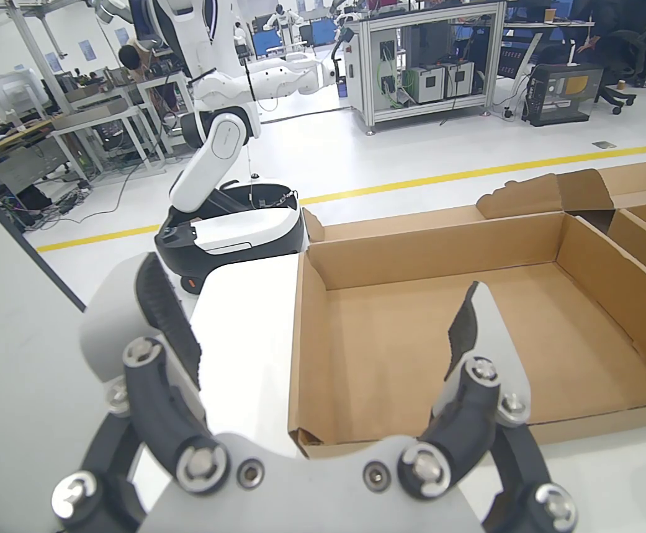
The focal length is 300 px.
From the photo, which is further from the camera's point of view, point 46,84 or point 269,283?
point 46,84

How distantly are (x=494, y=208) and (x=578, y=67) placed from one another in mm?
2913

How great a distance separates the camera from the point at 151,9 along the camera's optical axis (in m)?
0.84

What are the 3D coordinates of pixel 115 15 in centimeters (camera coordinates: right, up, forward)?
(-178.7, 216.8, 232.3)

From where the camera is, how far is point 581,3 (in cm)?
231.0

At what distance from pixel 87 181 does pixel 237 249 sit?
3.04m

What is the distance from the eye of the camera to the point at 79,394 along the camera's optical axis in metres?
0.45

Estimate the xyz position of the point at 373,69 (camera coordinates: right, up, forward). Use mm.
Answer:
(446, 1747, 2595)

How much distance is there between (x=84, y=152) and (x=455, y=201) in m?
4.08

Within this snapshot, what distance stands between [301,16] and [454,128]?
3.56 metres

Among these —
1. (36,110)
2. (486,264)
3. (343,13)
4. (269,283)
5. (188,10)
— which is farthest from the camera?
(343,13)

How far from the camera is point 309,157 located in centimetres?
268.6

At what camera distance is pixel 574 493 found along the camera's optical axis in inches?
7.77

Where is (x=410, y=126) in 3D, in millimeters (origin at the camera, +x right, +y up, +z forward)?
(842, 1349, 2853)

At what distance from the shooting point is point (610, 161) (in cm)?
192.7

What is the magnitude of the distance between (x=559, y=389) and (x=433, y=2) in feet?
11.71

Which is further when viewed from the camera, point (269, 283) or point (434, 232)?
point (269, 283)

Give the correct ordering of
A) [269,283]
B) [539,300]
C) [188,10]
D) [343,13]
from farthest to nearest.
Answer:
[343,13] > [188,10] > [269,283] > [539,300]

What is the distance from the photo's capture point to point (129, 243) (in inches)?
81.68

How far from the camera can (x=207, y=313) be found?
0.40 m

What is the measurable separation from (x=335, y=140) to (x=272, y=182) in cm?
155.0

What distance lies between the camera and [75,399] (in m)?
0.45
